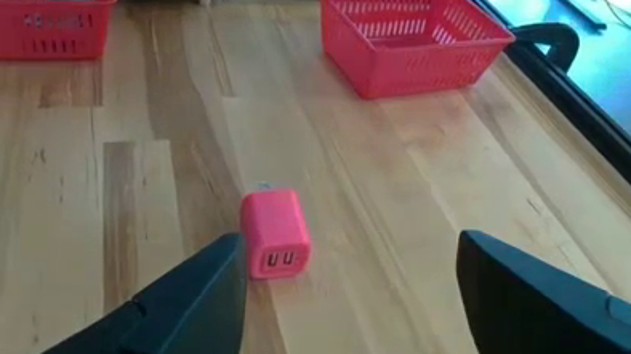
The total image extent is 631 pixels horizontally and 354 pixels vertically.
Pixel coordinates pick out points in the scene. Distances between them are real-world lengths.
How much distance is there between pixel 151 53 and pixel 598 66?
2.583 metres

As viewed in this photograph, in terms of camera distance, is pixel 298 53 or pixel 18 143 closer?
pixel 18 143

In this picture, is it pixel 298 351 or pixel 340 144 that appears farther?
pixel 340 144

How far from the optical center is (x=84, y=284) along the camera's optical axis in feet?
0.915

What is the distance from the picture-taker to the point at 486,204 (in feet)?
1.258

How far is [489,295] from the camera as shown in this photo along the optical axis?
91mm

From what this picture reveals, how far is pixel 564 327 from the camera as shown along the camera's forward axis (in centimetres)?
7.0

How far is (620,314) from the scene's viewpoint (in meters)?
0.070

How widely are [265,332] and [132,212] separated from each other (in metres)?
0.112

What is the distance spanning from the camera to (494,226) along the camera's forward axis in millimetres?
368

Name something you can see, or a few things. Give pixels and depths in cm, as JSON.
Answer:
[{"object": "pink charger block", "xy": [276, 233], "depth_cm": 28.6}]

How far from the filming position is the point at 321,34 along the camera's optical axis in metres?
0.488

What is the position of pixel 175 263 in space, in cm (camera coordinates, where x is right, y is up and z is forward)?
(-8.0, -4.9, 29.9)

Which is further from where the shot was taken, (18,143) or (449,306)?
(18,143)

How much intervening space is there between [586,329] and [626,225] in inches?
15.27

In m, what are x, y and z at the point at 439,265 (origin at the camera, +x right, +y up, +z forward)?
(0.079, -0.056, 0.334)

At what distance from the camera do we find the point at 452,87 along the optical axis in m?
0.483

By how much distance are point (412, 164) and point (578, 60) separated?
2480 millimetres
